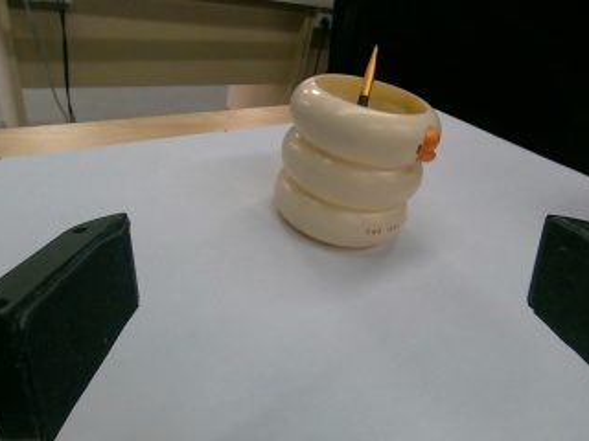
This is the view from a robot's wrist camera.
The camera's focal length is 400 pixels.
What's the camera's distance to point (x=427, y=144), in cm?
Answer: approximately 24.2 cm
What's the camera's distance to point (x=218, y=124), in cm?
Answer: approximately 48.3 cm
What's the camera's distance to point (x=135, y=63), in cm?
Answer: approximately 146.1 cm
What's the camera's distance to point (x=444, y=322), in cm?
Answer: approximately 24.3 cm
